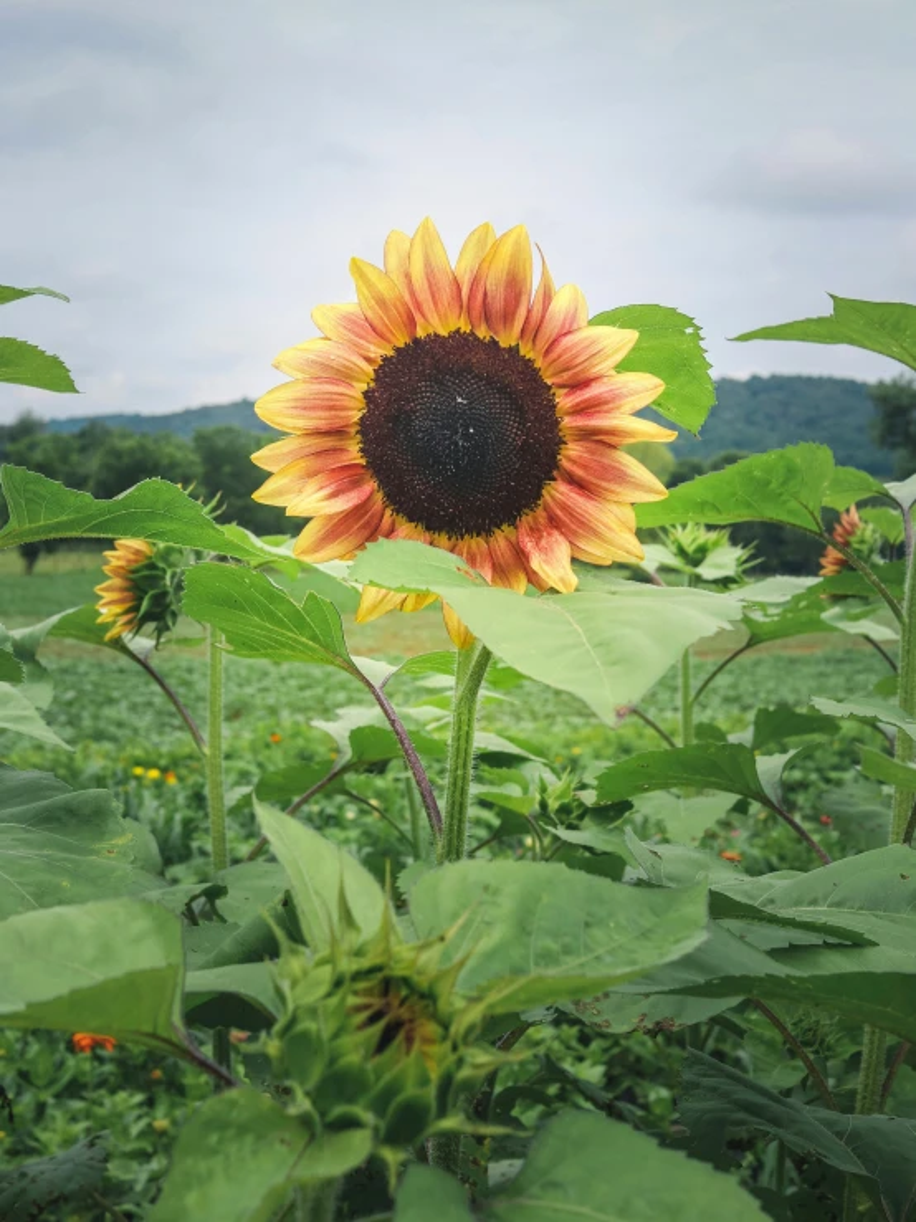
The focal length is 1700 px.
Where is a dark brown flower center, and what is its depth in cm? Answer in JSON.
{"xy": [460, 434], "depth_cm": 69.7}
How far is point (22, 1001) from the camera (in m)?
0.474
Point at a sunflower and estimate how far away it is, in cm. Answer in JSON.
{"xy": [462, 420], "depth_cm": 69.7}
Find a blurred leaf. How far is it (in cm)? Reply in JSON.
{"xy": [561, 622], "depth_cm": 55.7}
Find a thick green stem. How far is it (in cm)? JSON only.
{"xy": [215, 754], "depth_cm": 94.8}
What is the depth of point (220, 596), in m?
0.670
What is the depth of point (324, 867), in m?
0.504
